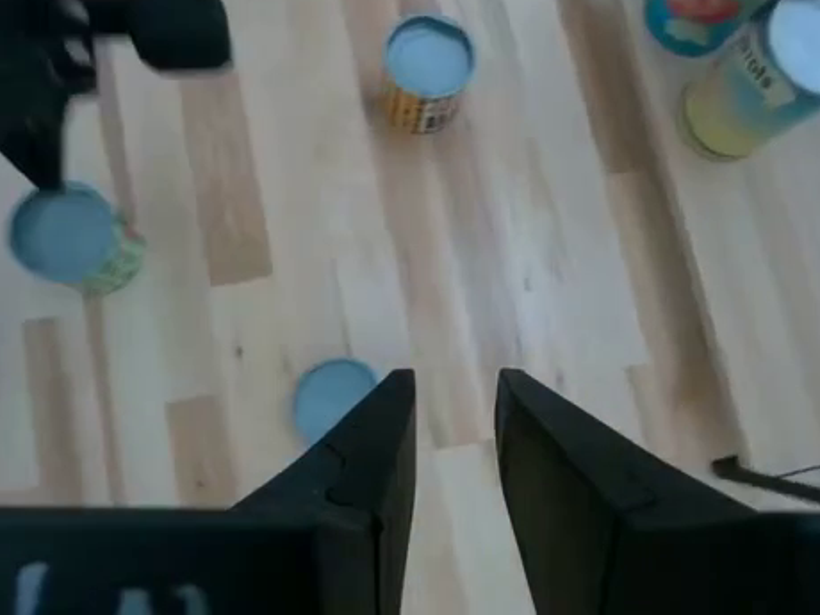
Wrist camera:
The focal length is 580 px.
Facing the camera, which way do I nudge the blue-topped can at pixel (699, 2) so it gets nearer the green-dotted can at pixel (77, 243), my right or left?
right
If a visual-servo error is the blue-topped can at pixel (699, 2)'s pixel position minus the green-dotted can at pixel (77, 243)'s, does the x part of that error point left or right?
right
